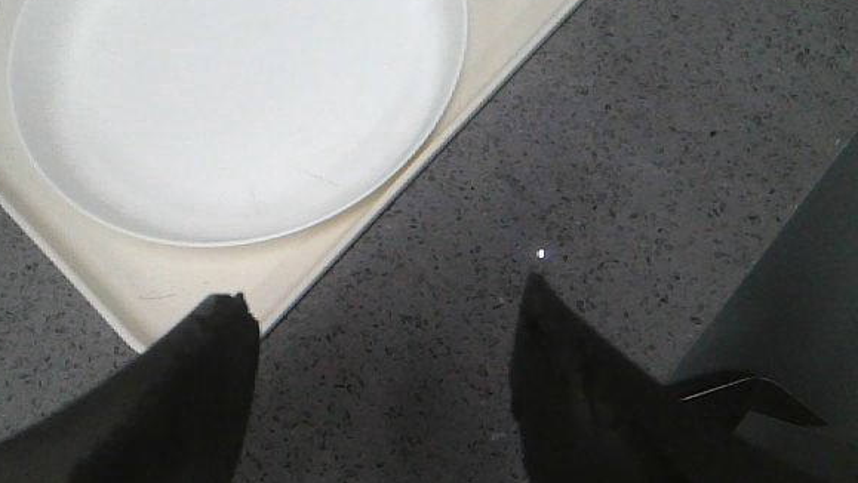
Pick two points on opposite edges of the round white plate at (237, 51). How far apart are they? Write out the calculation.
Real size ≈ 18.1 cm
Edges: (12, 52), (463, 52)
Size in pixels = 463 − 12 = 451 px
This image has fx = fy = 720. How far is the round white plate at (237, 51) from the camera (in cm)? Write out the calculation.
Depth = focal length × real size ÷ size in pixels = 720 × 18.1 ÷ 451 = 28.9 cm
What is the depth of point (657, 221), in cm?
26.5
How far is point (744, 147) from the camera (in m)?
0.273
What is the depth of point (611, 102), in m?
0.285
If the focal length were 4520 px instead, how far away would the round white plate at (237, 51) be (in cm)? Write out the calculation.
Depth = focal length × real size ÷ size in pixels = 4520 × 18.1 ÷ 451 = 181.4 cm
